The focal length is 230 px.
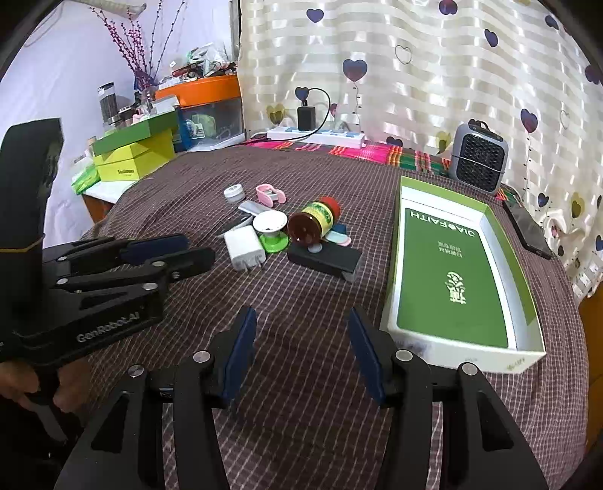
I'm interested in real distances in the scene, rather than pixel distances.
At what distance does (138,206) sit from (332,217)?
0.340 m

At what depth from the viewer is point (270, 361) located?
14.9cm

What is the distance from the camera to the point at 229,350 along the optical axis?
0.079 meters

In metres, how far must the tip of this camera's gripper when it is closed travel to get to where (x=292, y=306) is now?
0.056

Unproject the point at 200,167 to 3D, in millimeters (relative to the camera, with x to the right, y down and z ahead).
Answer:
(-211, -181, 435)

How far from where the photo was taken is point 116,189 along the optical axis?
44.1 cm

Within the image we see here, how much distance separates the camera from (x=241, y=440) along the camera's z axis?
0.105 metres

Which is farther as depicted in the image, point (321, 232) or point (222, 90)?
point (222, 90)

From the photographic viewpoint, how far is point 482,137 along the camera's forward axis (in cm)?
28.7

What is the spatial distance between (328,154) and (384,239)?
0.283m

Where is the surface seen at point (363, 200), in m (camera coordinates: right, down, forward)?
(0.090, -0.074, 0.314)

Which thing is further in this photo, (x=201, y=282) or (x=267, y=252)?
(x=267, y=252)

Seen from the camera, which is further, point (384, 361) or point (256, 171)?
point (256, 171)

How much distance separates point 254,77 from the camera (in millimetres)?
541

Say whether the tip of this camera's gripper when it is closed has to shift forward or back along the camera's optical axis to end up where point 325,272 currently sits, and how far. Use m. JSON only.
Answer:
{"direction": "forward", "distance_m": 0.076}

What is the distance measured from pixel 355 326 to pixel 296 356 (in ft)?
0.218

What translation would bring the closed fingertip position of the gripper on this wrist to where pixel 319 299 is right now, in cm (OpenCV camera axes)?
(1.5, 0.2, 5.9)

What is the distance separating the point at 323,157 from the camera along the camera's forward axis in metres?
0.437

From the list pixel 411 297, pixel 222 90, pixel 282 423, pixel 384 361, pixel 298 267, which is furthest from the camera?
pixel 222 90

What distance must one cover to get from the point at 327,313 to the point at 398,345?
0.207 feet

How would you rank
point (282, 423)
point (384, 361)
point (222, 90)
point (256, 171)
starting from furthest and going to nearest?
1. point (222, 90)
2. point (256, 171)
3. point (282, 423)
4. point (384, 361)

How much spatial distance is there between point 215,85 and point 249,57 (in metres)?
0.145

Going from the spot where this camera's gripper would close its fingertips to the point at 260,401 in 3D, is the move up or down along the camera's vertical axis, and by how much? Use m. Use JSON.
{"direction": "down", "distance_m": 0.059}

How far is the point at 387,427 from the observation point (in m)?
0.108

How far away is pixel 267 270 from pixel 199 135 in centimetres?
60.1

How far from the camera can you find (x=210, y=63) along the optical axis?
47.2cm

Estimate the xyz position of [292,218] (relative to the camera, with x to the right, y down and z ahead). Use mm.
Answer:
(-6, -29, 197)
